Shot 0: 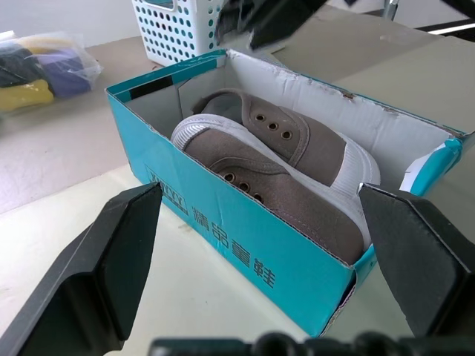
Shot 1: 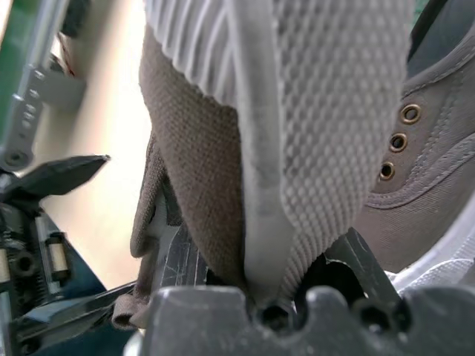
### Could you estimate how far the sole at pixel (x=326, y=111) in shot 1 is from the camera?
About 4.6 cm.

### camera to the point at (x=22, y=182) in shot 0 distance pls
About 28.4 cm.

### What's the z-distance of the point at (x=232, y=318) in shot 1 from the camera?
About 4.6 cm.

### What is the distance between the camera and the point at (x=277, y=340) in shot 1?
About 4.4 cm.

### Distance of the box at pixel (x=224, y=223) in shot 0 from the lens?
About 18.5 cm.

